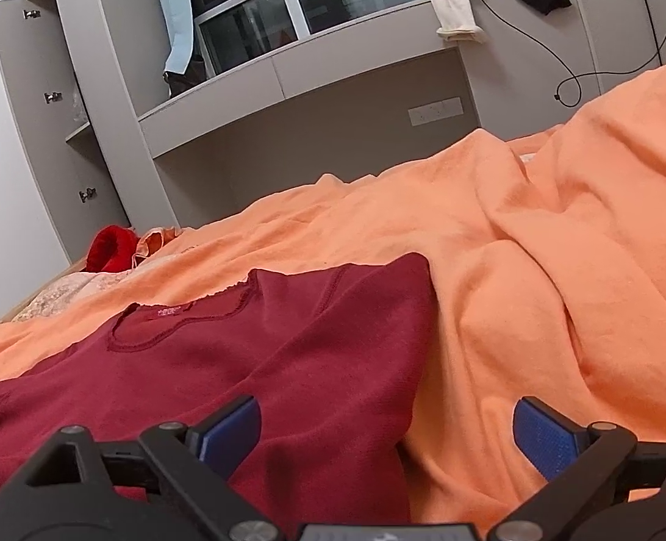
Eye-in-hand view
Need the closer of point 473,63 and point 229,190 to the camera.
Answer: point 473,63
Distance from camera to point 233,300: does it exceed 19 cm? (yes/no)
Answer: yes
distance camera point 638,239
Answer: about 18 cm
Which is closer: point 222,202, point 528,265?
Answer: point 528,265
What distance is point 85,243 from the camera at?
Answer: about 207 cm
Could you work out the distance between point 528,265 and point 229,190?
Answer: about 233 cm
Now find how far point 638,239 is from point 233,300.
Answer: about 31 cm
